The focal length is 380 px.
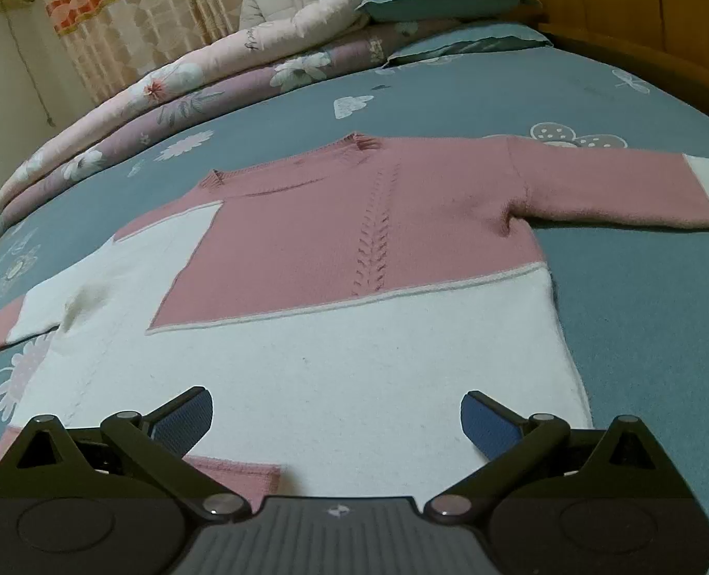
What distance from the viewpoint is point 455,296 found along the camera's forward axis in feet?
0.702

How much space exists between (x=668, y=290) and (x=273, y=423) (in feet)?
0.781

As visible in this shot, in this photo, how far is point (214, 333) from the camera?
0.248 metres

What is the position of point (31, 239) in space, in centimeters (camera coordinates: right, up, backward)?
(-79.1, 12.9, -70.0)

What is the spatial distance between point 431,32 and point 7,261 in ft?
3.974

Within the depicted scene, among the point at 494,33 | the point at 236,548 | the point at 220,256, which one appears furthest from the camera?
the point at 494,33

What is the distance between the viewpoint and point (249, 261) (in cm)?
30.2

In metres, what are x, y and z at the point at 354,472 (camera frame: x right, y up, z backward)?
(0.001, -0.081, -0.157)

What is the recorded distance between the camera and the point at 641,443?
6.4cm

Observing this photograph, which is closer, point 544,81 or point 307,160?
point 307,160

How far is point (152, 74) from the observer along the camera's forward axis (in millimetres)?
904

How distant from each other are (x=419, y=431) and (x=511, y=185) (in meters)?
0.196

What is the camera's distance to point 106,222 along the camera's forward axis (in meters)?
0.538

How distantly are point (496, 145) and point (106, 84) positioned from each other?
9.336 ft

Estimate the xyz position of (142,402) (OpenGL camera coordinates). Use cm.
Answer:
(-13.8, -7.4, -21.8)

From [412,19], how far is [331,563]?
104.9cm

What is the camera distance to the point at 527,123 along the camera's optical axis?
1.295 ft

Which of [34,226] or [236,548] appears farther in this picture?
[34,226]

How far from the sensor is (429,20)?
31.43 inches

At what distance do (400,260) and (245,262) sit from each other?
0.419 feet

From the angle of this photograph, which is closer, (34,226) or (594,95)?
(594,95)

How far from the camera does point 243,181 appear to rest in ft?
1.441

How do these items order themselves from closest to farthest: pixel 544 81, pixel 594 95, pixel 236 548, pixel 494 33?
pixel 236 548 → pixel 594 95 → pixel 544 81 → pixel 494 33
